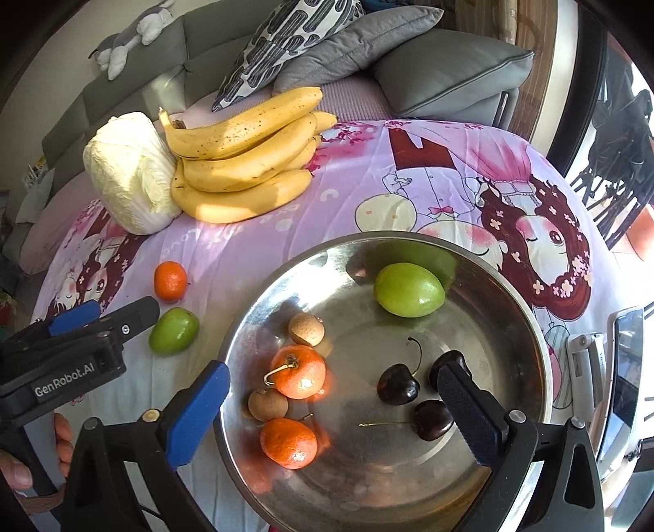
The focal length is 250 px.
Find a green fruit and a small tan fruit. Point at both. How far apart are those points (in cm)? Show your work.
Green fruit: pixel (407, 289), depth ≈ 16.5 cm
Small tan fruit: pixel (305, 327), depth ≈ 17.0 cm
Difference in the image plane ≈ 7.4 cm
Depth difference = 17.0 − 16.5 = 0.5 cm
Straight-line distance = √(difference in the image plane² + depth difference²) = √(7.4² + 0.5²) = 7.4 cm
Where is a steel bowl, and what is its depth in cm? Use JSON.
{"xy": [378, 477], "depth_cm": 13.4}
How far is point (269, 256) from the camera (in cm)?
22.5
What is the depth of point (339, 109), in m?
0.378
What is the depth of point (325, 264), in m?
0.192
